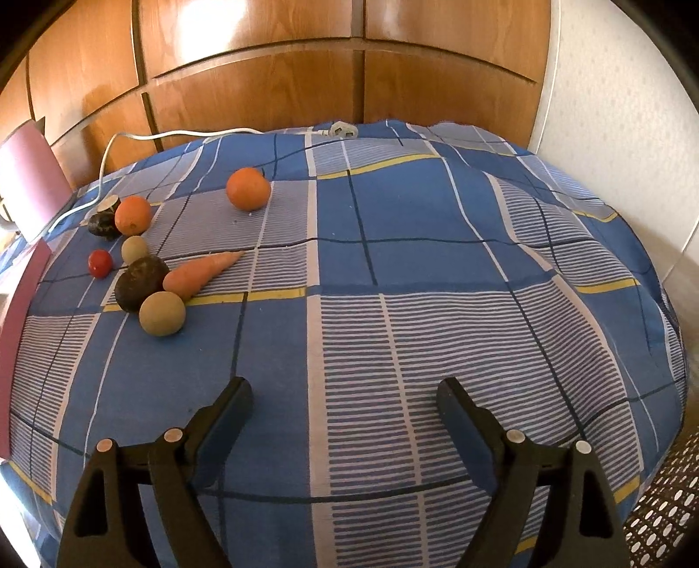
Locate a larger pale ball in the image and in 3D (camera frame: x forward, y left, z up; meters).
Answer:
(162, 313), at (0.121, 0.098, -0.005)

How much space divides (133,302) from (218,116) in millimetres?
406

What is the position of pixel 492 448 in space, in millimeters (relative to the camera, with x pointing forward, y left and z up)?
(62, -43, -42)

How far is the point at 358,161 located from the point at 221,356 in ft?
0.734

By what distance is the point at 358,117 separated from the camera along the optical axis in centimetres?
39.2

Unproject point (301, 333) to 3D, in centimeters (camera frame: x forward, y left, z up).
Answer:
(13.6, 2.1, -1.4)

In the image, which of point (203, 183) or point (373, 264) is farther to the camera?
point (203, 183)

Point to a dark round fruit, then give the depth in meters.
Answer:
[140, 282], 0.133 meters

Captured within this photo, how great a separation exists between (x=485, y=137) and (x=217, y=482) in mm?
560

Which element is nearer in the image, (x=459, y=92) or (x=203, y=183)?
(x=203, y=183)

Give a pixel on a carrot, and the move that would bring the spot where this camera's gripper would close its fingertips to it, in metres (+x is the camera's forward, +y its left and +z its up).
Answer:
[197, 273], offset (0.018, 0.091, 0.056)

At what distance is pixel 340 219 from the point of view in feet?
0.662

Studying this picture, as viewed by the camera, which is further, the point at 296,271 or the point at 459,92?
the point at 459,92

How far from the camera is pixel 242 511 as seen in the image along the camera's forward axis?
77 mm

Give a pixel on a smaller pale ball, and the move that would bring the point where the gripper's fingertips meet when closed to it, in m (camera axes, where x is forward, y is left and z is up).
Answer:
(134, 249), offset (0.035, 0.168, 0.081)

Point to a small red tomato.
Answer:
(99, 263)

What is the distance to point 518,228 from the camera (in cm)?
19.7

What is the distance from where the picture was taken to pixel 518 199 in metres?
0.193

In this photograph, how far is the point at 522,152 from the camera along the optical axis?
0.332 metres

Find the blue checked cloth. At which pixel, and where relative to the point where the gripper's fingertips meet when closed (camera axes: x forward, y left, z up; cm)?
(437,227), offset (6.9, -7.3, 9.8)

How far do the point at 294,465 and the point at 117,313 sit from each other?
6.36 inches

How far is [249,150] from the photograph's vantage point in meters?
0.284

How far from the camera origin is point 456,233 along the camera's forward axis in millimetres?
195
